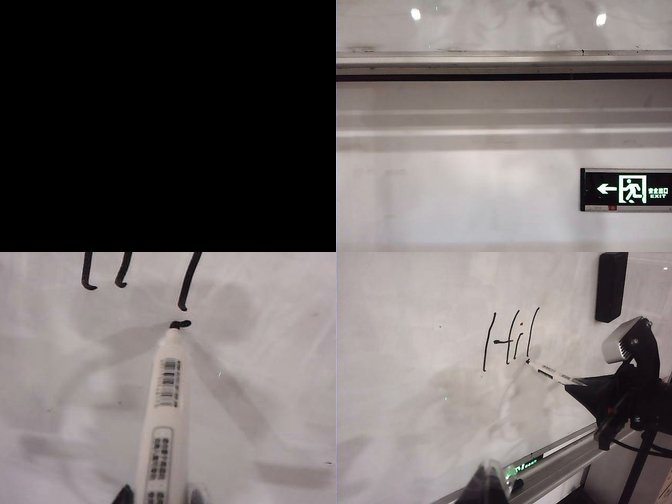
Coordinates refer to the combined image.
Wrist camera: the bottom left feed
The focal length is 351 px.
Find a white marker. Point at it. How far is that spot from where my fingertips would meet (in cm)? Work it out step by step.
Where the fingertips would meet: at (156, 499), depth ~ 9.6 cm
White marker: at (167, 402), depth ~ 12.1 cm
Forward = object depth - fingertip depth = 12.1 - 9.6 = 2.5 cm
Right of the fingertips ~ 0.1 cm
Down from the fingertips ~ -2.3 cm
Distance = sqrt(forward**2 + right**2 + down**2) = sqrt(2.5**2 + 0.1**2 + (-2.3)**2) = 3.4 cm
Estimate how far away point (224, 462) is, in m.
0.207
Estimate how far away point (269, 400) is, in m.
0.177
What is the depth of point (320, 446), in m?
0.188
